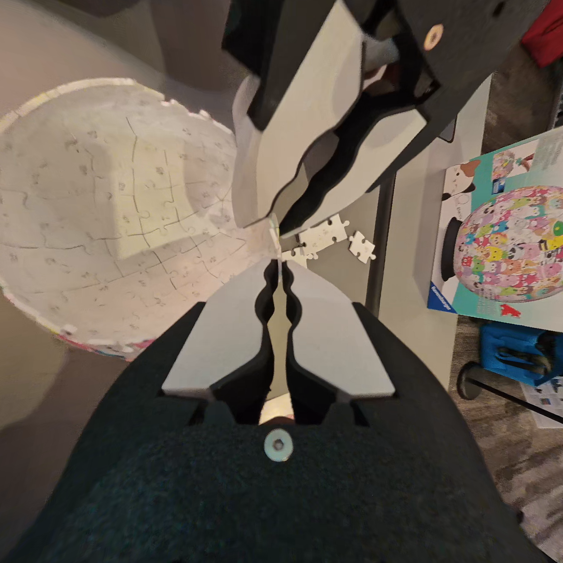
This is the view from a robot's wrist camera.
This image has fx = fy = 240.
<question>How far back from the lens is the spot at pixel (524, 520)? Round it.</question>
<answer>77 inches</answer>
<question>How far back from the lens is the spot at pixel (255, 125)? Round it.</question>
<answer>3 inches</answer>
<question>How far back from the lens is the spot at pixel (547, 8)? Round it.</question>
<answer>54 inches</answer>
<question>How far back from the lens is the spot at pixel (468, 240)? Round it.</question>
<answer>11 inches</answer>
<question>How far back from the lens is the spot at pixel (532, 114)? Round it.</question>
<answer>64 inches</answer>
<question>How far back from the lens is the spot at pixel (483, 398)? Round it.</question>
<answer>63 inches</answer>
